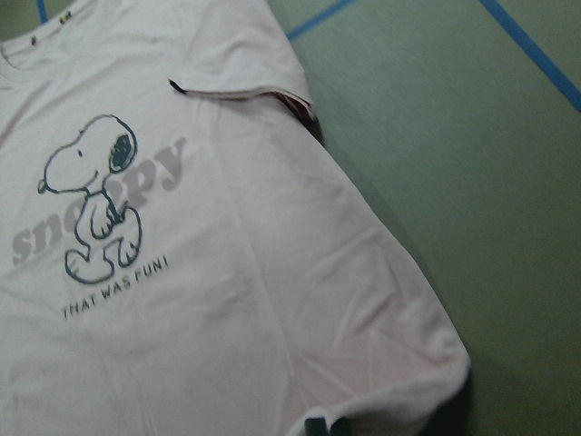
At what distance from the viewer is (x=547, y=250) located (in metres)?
0.271

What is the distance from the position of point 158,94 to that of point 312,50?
151 mm

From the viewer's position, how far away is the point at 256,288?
0.307 meters

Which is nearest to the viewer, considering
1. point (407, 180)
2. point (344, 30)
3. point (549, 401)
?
point (549, 401)

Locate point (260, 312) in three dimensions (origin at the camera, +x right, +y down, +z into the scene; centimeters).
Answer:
(-2.3, 6.9, 30.2)

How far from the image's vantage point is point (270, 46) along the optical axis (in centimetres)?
37.3

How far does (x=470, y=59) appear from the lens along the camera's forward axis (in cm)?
32.4

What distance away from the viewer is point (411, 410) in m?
0.239

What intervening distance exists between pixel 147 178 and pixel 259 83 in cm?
12.9

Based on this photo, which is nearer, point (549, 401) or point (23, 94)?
point (549, 401)

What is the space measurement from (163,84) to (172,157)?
8.3 centimetres

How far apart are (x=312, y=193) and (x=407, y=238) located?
77 millimetres

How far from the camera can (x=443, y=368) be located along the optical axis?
255 mm

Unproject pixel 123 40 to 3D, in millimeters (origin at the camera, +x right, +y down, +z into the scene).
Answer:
(-176, -184, 437)

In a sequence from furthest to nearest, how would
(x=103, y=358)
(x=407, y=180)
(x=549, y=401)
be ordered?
1. (x=103, y=358)
2. (x=407, y=180)
3. (x=549, y=401)

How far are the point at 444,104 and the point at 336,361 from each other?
0.672ft

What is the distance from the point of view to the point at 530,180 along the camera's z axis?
0.286 metres

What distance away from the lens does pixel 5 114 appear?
1.506 ft

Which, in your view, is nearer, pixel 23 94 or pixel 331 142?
pixel 331 142

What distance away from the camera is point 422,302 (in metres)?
0.274

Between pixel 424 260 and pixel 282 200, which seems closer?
pixel 424 260

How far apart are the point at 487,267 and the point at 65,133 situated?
40.6cm

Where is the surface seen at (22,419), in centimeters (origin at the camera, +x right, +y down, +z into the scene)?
(-21.9, 16.5, 33.9)
